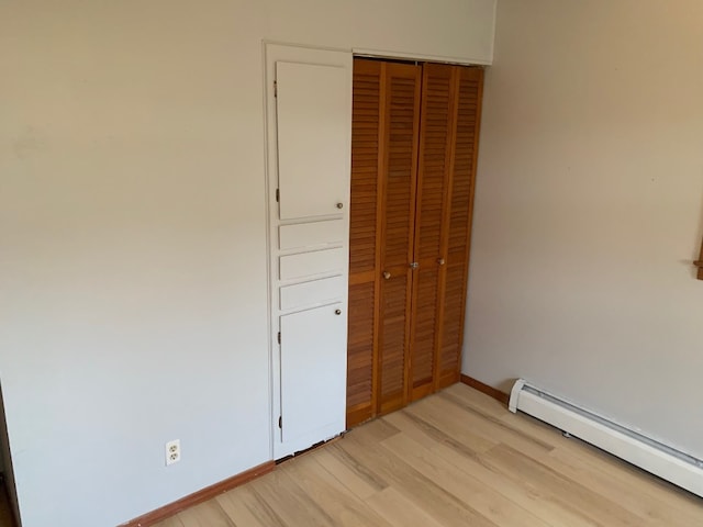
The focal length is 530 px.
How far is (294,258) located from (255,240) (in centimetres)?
22

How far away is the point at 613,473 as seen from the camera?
2.50 m

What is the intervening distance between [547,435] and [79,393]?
2.26 m

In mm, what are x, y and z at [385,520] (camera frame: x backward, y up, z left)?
(-2189, -1071, -139)

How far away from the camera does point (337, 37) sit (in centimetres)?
226

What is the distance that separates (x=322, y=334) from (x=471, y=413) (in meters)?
1.09

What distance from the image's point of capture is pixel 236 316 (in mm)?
2207

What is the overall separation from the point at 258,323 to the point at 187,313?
1.09ft

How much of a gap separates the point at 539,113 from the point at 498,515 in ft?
6.37

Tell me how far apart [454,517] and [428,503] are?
13 cm

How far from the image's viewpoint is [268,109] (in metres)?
2.12

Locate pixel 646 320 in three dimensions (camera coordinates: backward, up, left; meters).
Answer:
(-2.44, -0.26, -1.37)

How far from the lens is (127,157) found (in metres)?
1.81

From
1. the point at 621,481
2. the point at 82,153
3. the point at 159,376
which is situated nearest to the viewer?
the point at 82,153

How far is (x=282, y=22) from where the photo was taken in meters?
2.08

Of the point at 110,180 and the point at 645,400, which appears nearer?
the point at 110,180

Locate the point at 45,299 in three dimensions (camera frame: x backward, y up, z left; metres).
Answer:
(-1.73, -0.12, 1.01)

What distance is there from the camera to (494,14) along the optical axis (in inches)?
112

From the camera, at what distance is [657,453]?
7.95ft

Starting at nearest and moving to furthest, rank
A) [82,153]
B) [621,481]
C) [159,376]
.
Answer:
[82,153] < [159,376] < [621,481]

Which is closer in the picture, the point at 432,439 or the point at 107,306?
the point at 107,306

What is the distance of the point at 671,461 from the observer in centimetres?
237
